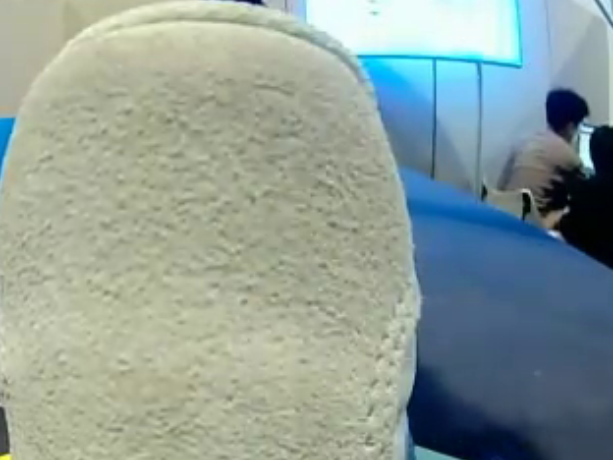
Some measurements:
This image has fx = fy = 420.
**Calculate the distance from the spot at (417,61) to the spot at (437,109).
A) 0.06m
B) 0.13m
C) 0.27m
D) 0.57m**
C

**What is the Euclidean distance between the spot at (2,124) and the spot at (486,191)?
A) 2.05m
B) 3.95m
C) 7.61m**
A

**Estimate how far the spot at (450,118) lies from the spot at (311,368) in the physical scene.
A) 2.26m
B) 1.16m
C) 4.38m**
A

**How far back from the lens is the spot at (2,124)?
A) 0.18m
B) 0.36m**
B

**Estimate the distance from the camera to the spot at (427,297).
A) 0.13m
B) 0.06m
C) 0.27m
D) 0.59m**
C

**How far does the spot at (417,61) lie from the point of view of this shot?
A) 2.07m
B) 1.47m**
A

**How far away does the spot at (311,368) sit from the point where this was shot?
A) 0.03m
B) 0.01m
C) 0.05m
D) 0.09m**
C

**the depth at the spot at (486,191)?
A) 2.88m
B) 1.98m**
B

